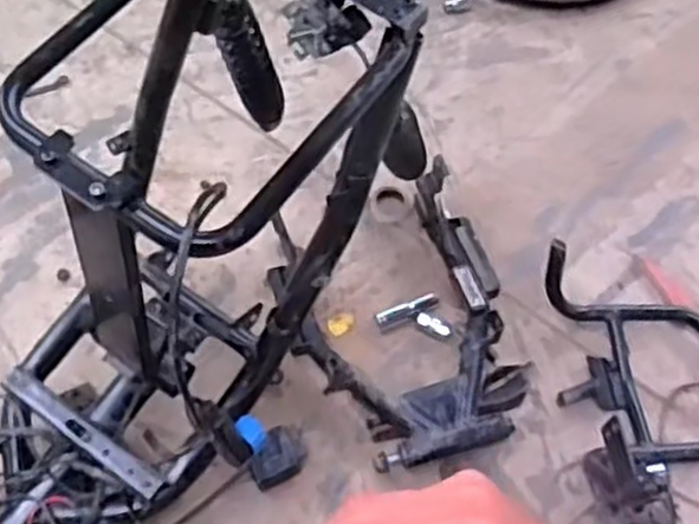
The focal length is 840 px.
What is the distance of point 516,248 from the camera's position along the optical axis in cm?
105.4

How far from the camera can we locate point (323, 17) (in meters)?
0.666

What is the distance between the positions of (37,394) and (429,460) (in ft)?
1.300

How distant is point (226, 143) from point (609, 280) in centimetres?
52.6

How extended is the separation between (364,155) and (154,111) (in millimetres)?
229

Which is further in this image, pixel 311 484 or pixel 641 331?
pixel 641 331

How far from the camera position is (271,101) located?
3.109ft

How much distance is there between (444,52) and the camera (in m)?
1.242

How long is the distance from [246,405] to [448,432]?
0.203 metres

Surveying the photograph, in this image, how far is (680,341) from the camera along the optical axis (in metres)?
0.988

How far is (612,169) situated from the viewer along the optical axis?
3.742 ft

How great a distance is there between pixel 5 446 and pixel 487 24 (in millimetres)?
904

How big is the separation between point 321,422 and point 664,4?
2.907 feet

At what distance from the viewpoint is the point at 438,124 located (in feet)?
3.815

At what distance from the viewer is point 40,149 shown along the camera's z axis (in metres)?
0.536

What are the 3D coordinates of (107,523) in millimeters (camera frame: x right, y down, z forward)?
(-228, 242, 794)

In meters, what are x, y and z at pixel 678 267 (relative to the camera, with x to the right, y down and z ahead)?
(0.399, 0.005, 1.049)

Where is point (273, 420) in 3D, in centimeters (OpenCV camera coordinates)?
(-8.3, 16.9, 91.8)

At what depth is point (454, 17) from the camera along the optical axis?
4.223ft
